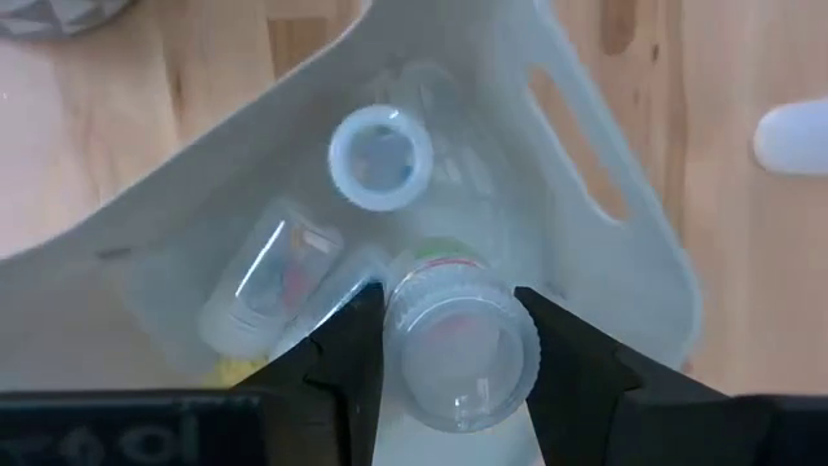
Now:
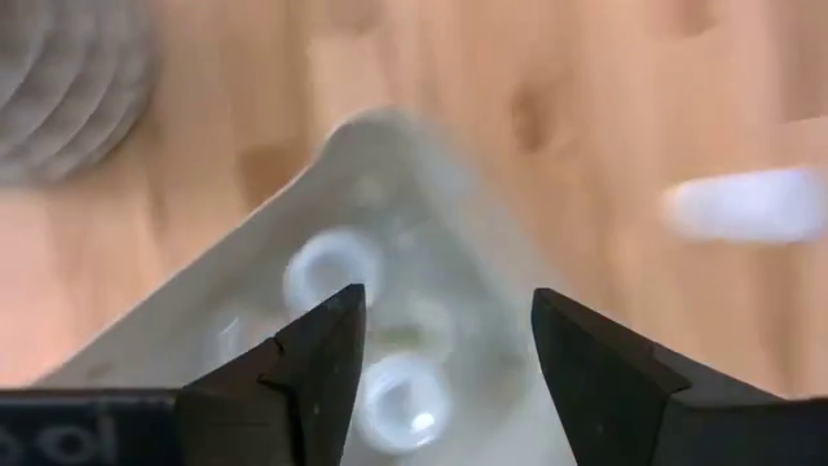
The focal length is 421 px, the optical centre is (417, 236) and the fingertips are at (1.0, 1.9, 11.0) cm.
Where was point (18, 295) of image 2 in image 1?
[26, 160]
